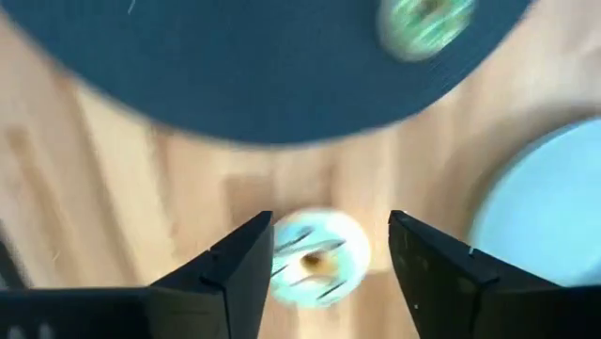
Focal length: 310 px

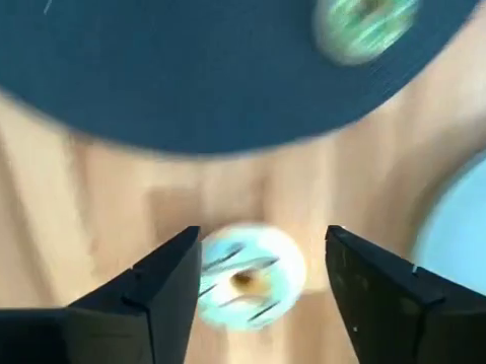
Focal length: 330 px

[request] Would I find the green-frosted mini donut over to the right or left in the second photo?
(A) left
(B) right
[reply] B
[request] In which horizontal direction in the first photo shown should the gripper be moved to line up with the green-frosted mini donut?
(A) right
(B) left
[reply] A
